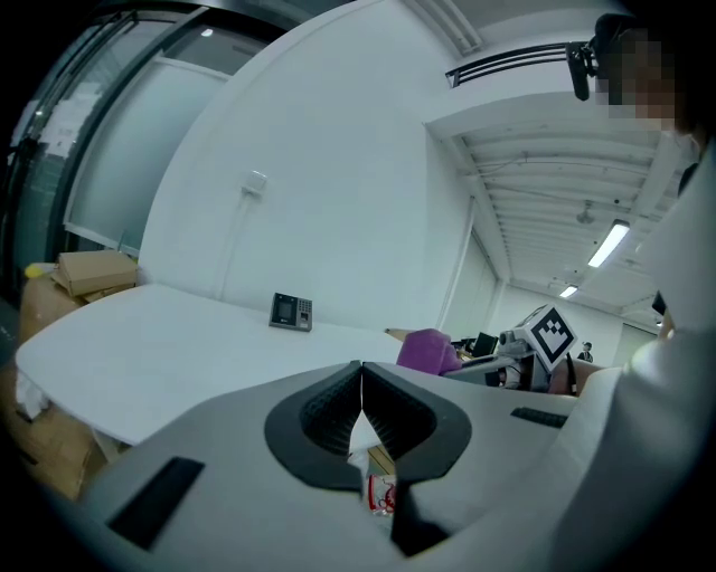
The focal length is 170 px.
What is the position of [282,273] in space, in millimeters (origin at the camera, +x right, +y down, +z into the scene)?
(-364, -56, 754)

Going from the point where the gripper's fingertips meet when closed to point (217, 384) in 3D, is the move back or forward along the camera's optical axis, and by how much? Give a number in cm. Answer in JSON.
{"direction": "forward", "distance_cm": 12.1}

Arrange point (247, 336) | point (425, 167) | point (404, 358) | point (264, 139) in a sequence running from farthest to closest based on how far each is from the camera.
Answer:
point (425, 167) → point (264, 139) → point (247, 336) → point (404, 358)

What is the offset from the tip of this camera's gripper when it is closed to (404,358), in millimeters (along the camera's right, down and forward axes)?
(57, 53, 120)

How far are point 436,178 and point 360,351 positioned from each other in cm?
157.4

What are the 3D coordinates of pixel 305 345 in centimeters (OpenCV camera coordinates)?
(-17.8, 20.3, 52.8)

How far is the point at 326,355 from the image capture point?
51.2 cm

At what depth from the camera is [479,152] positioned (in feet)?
4.412

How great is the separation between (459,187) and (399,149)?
1.054m

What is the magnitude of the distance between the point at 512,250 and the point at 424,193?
3.384 meters

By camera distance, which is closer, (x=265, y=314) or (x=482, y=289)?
(x=265, y=314)

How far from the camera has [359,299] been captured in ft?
3.521

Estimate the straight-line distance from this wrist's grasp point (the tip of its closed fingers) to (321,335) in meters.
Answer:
0.596

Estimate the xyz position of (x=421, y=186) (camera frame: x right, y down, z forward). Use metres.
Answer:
(0.493, -0.798, 1.201)

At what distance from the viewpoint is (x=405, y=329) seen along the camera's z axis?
1485 mm

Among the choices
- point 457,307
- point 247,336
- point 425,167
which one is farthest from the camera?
point 457,307

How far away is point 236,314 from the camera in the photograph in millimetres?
545

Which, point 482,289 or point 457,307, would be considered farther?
point 482,289

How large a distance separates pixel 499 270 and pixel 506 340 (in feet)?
17.499

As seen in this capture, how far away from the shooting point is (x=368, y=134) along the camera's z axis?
830 millimetres

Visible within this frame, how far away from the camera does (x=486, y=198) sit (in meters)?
1.875

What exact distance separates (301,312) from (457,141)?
2005 mm

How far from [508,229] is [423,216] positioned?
2518mm

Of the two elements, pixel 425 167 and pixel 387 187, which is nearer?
pixel 387 187

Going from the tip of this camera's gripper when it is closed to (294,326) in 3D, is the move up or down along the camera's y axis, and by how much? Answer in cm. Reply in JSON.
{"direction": "down", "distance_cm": 10.2}

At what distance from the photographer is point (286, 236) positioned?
2.395 ft

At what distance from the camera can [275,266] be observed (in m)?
0.730
